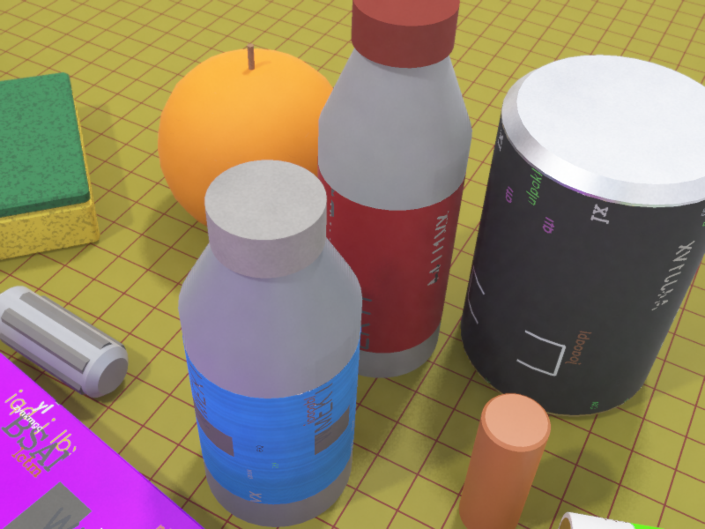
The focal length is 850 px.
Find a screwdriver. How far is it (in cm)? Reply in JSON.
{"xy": [62, 342], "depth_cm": 30.2}
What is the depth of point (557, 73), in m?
0.272
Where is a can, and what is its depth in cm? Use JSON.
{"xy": [586, 231], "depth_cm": 24.6}
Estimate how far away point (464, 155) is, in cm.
26.2
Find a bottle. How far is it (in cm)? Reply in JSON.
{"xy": [272, 346], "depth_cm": 21.7}
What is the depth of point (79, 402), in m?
0.309
